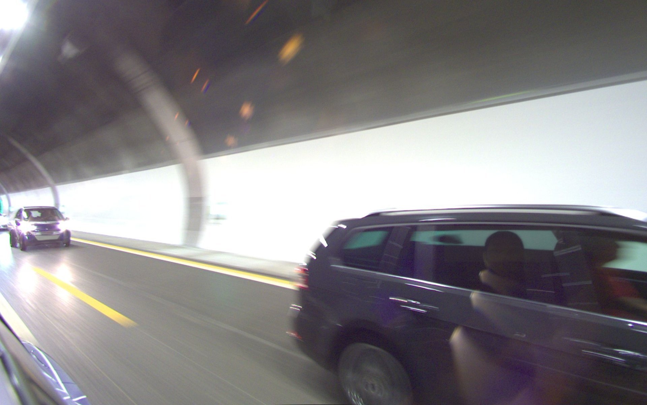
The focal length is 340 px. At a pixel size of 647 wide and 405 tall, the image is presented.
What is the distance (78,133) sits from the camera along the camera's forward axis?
1674cm

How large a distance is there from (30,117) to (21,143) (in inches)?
263

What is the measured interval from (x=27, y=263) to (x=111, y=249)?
2659 mm

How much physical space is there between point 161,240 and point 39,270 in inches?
222

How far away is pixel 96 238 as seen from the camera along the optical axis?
15.4m

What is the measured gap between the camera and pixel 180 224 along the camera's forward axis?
12909 mm

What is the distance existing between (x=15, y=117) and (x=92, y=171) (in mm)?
5456

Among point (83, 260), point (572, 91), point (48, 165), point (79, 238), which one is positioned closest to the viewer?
point (572, 91)

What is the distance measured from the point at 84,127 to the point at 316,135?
13557 mm

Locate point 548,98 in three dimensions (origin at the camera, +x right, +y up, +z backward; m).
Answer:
(3.45, 1.51, -5.06)

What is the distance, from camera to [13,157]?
2674 cm

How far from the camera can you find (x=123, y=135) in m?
14.3

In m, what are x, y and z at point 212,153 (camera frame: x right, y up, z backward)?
(-3.48, 1.52, -11.04)

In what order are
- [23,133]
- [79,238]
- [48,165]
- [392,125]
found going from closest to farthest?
1. [392,125]
2. [79,238]
3. [23,133]
4. [48,165]

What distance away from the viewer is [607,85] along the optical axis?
4.60m

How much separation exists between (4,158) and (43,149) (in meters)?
11.1

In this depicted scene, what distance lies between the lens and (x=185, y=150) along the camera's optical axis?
12.0 meters

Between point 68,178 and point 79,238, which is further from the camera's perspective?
point 68,178

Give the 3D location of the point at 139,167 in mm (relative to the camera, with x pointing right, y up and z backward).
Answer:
(-8002, 1466, -15021)

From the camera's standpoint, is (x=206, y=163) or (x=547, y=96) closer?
(x=547, y=96)

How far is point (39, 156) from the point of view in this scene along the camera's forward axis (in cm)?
2288

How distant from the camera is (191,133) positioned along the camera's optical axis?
11.2 m
